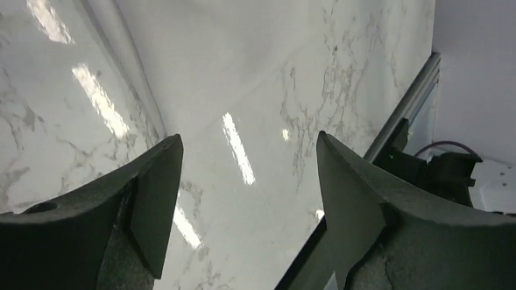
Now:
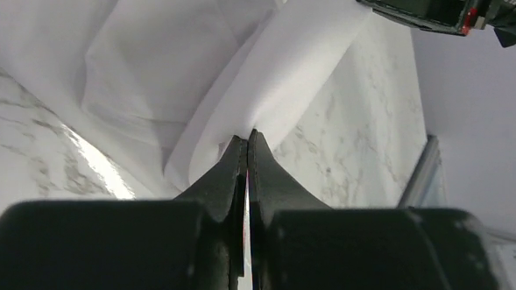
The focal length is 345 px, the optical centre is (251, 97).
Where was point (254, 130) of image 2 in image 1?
moved
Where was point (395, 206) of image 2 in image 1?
[391, 112]
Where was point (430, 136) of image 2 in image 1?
[434, 52]
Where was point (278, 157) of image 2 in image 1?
[285, 10]
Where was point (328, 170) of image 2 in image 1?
[335, 48]
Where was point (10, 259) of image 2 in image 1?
on the gripper
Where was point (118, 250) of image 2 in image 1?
on the gripper
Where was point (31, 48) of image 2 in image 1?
out of view
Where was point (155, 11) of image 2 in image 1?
out of view
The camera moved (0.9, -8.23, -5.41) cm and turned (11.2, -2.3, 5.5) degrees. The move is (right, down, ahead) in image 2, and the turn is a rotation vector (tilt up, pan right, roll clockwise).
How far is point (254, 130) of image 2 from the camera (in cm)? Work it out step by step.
Match in image 1: it moved, so can't triangulate
Estimated depth ≈ 15.2 cm
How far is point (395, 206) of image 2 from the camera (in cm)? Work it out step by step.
Match in image 1: (391, 112)
Lens distortion: small
With the camera's turn undone = (391, 112) rotated by (-11.2, 2.3, -5.5) degrees = (415, 167)
Shift in y = 167 - 206 = -39 px
Pixels from centre = 167 - 97 = 70 px
Depth = (focal length * move down - pixels from centre * move ahead) / shift = (345 * (-8.23) - 70 * (-5.41)) / (-39) = (-2839.35 - (-378.7)) / (-39) = -2460.65 / (-39) = 63.1 cm
